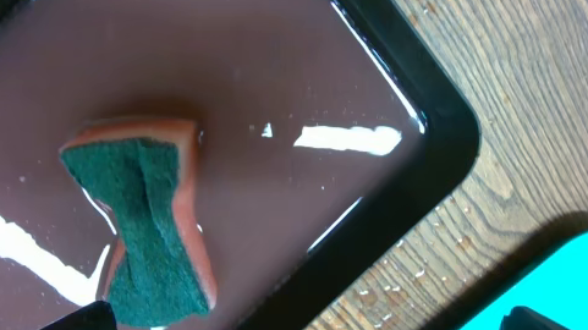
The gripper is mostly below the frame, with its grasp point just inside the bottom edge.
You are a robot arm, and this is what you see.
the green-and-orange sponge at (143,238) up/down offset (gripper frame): 2.3 cm down.
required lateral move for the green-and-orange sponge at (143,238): Left.
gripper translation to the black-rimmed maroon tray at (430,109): 6.1 cm to the right, 1.8 cm up and 12.3 cm forward.
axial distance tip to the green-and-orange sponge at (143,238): 7.0 cm.
